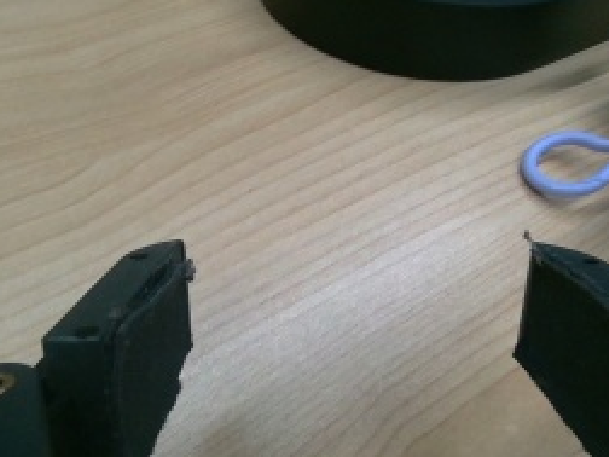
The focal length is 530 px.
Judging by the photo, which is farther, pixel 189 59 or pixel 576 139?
pixel 189 59

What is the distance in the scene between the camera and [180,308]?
3.60 inches

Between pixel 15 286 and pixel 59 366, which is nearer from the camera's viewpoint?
pixel 59 366

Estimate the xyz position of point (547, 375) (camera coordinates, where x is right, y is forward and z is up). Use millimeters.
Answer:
(42, 89, -25)

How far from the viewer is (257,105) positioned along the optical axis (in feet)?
0.604

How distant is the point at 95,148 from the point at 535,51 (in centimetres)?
16.1

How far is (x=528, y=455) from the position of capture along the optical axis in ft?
0.377

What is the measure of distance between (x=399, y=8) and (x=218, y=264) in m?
0.107

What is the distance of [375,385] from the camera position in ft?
0.406

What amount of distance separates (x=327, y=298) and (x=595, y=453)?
0.242ft

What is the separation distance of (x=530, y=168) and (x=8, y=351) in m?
0.156

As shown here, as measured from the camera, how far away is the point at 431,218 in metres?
0.156

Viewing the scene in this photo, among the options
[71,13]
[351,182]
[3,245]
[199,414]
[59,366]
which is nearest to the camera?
[59,366]

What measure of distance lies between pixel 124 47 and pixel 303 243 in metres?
0.112

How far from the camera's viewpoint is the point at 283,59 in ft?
0.659

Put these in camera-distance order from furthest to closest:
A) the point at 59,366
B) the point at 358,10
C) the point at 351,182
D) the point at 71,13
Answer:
1. the point at 71,13
2. the point at 358,10
3. the point at 351,182
4. the point at 59,366

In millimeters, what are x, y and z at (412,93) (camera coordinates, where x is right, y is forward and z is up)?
(39, 192, 49)

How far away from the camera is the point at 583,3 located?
19.2 centimetres

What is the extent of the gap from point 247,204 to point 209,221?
0.50 inches

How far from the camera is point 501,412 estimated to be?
121 millimetres

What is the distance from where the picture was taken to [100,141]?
169mm

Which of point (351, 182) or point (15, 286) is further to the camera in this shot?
point (351, 182)

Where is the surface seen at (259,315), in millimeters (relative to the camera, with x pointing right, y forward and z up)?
(-11, 134, -22)
